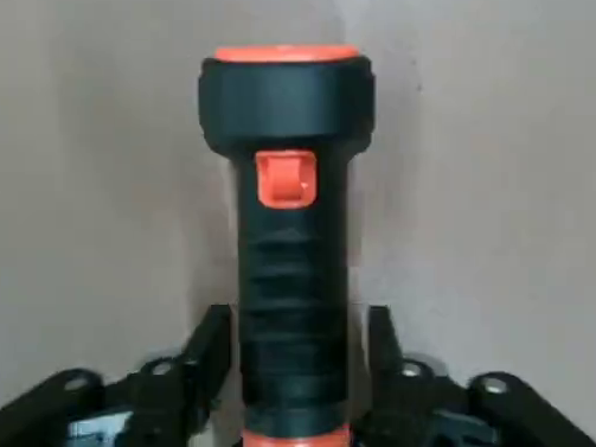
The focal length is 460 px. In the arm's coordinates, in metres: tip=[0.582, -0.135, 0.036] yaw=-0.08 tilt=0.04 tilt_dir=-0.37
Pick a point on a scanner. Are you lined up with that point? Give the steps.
Scanner: at (290, 279)
Going straight down, the gripper lands at: (301, 327)
Offset right in the image: about 0.000 m
Offset up in the image: about 0.029 m
Image right, in the arm's axes = (cos(yaw), sin(yaw)) = (cos(-0.08), sin(-0.08)) = (0.997, -0.080)
Image up, in the arm's axes = (-sin(yaw), cos(yaw)) = (0.080, 0.997)
Move = offset right * image right + offset up * image up = 0.000 * (0.997, -0.080) + 0.029 * (0.080, 0.997) = (0.002, 0.029) m
Goal = tip + move = (0.582, -0.135) + (0.002, 0.029) = (0.584, -0.106) m
Length of the move = sqrt(0.002^2 + 0.029^2) = 0.029 m
Lined up (within 0.02 m)? 0.029 >= 0.02, so no
